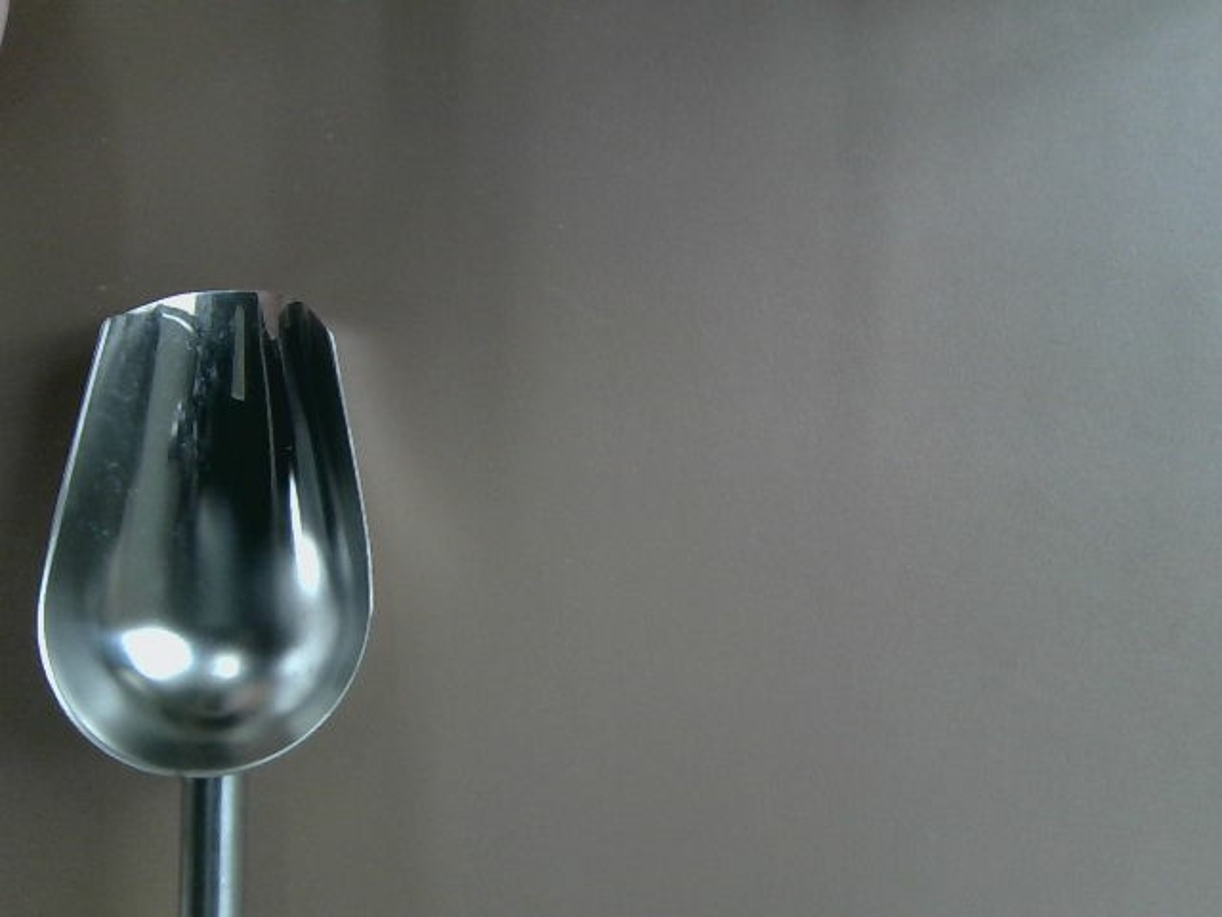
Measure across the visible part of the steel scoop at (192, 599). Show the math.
Physical size ≈ 9.4 cm
Endpoints: (44, 570), (367, 633)
Apparent size = sqrt((367 - 44)^2 + (633 - 570)^2) = 329 px
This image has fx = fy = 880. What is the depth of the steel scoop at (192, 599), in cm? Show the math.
Distance = focal length * physical size / apparent size = 880 * 9.4 / 329 = 25.1 cm
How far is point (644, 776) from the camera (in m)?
0.314
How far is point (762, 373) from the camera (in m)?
0.299
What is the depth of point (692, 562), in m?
0.305
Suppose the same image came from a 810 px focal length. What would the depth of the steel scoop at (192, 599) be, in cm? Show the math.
Distance = focal length * physical size / apparent size = 810 * 9.4 / 329 = 23.1 cm
